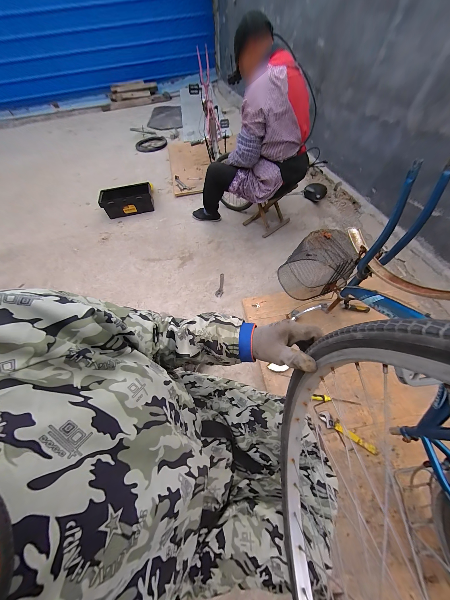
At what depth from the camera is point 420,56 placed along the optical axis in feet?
3.62

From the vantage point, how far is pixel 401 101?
1.21 metres

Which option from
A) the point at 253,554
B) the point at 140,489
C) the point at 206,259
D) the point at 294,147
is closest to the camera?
the point at 140,489

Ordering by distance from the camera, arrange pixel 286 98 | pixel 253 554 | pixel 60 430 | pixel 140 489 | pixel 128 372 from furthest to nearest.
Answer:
pixel 286 98 > pixel 253 554 > pixel 128 372 > pixel 140 489 > pixel 60 430

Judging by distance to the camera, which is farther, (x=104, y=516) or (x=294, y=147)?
(x=294, y=147)

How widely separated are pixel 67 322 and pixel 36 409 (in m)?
0.08

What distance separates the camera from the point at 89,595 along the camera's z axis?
0.12 metres

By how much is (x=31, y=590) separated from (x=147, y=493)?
90 millimetres

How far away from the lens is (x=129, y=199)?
1628 mm

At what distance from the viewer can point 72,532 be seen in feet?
0.40

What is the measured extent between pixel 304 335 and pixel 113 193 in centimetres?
195.4

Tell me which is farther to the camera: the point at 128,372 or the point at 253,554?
the point at 253,554

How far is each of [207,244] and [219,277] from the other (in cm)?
35.4

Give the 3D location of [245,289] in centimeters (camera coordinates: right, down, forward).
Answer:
(13.4, -7.1, 129.6)

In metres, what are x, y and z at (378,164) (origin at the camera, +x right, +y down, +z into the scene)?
(1.110, -0.981, 1.420)

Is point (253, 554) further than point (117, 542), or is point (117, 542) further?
point (253, 554)

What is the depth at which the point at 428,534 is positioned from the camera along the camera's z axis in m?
0.65

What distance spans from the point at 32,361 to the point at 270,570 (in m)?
0.56

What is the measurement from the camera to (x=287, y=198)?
179.3 cm

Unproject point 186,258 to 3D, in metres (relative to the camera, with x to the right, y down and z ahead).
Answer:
(-0.281, -0.306, 1.447)

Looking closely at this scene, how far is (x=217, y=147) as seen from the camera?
199.5cm

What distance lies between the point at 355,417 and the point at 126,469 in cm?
102.8

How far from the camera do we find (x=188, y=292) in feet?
4.20
